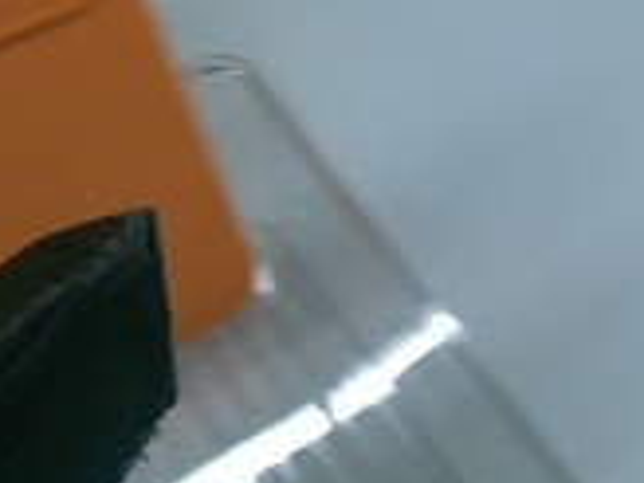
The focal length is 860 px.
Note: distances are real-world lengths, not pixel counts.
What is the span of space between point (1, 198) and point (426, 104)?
0.484 ft

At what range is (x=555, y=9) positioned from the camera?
315 millimetres

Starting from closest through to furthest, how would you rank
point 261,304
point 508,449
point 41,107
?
point 41,107 → point 508,449 → point 261,304

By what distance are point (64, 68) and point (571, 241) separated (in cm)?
15.7

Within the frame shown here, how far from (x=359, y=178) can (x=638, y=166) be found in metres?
0.095

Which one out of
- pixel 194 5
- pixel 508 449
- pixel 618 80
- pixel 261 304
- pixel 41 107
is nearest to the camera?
pixel 41 107

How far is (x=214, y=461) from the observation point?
0.244 metres

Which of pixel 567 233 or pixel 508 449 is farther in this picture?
pixel 567 233

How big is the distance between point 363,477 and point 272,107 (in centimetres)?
12.9

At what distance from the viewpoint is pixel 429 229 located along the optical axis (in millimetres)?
273

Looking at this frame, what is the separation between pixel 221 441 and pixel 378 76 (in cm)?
13.5

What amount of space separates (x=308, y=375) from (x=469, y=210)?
0.073 m

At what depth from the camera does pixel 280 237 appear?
27.6 centimetres

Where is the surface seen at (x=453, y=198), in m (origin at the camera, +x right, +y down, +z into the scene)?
(0.043, -0.014, 0.278)

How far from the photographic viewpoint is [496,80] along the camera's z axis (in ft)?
0.986

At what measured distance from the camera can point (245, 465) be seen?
0.796 feet

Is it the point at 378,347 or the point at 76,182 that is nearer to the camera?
the point at 76,182

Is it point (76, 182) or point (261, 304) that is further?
point (261, 304)

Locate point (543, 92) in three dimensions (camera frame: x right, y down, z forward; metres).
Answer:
(0.079, -0.054, 0.297)

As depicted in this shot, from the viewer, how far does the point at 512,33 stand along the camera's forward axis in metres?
0.310

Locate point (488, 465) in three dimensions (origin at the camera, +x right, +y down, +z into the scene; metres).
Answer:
(0.046, 0.062, 0.235)

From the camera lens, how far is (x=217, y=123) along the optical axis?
0.299 metres

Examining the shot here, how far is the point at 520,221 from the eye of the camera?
0.271 m
